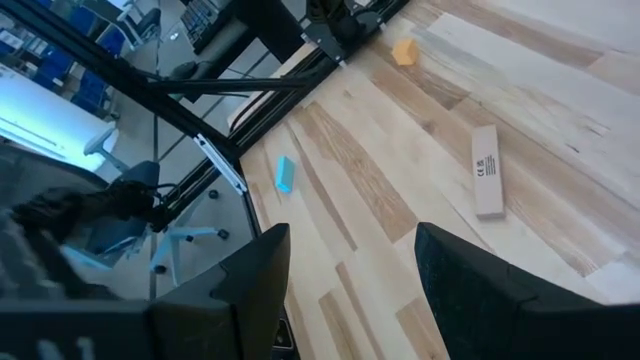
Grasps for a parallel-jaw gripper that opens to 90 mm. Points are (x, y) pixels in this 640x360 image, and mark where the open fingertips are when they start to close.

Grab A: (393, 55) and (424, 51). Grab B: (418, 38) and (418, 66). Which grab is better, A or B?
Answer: A

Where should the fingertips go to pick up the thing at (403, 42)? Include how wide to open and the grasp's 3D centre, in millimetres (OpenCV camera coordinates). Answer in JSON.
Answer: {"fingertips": [[392, 60], [420, 57]], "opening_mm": 57, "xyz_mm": [145, -219, 569]}

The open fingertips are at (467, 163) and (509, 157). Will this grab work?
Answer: Yes

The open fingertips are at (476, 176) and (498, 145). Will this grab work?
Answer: No

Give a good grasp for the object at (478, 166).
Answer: [[466, 174], [511, 167]]

